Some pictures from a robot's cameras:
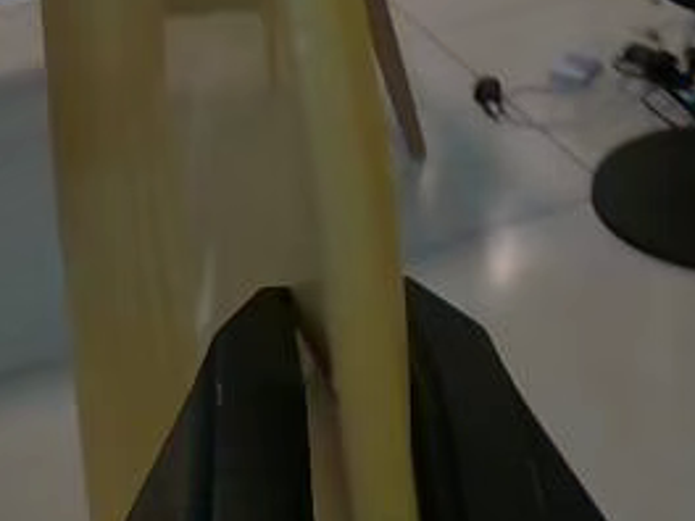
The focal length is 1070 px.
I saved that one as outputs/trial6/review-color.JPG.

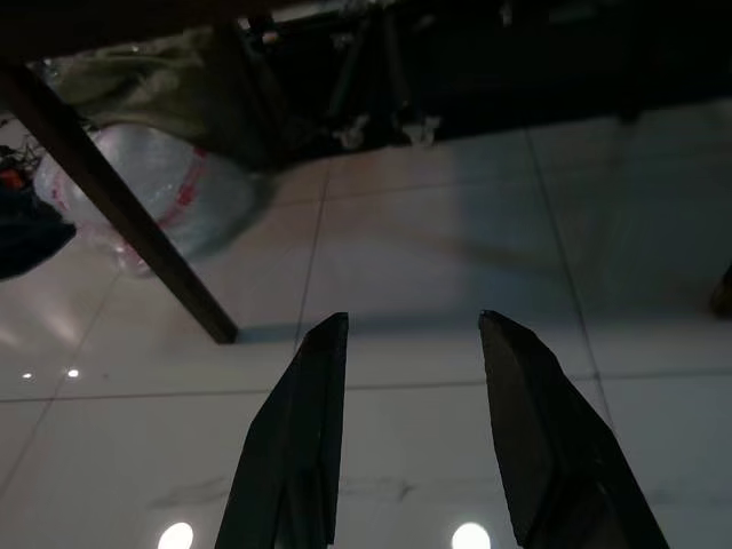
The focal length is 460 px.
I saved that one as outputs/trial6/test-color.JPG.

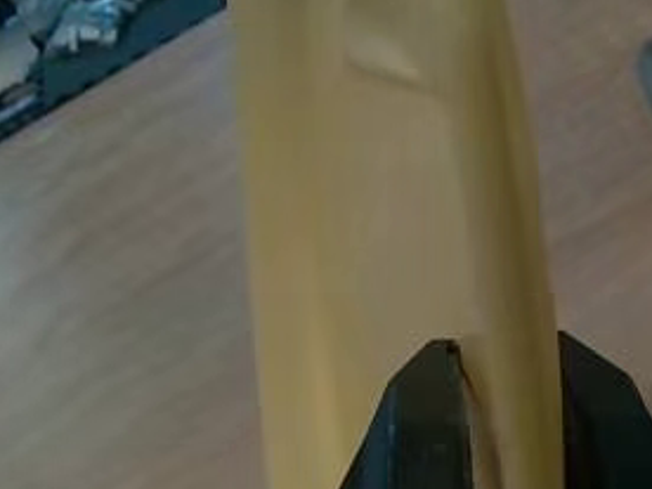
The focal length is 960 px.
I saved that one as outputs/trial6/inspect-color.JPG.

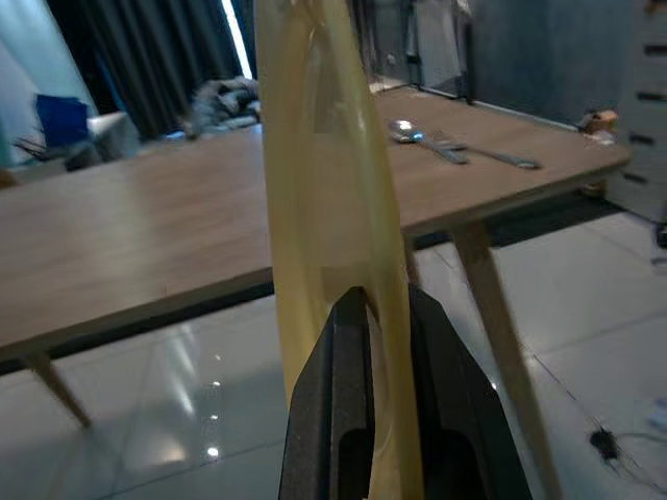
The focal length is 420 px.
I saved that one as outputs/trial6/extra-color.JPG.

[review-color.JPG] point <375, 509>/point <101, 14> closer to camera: Point <375, 509>
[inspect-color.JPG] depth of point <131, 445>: 259 millimeters
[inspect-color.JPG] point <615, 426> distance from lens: 78 millimeters
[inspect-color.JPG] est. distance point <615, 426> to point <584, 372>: 7 millimeters
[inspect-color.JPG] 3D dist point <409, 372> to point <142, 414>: 188 millimeters
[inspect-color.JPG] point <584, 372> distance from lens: 83 millimeters
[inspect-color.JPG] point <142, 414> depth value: 268 millimeters
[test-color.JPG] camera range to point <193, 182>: 1115 millimeters
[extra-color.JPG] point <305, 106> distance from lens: 146 millimeters
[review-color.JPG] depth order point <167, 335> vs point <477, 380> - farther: Point <167, 335>
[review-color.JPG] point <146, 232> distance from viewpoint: 173 millimeters
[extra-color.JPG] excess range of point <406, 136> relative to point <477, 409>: 473 millimeters
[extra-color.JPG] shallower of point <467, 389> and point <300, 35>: Point <467, 389>
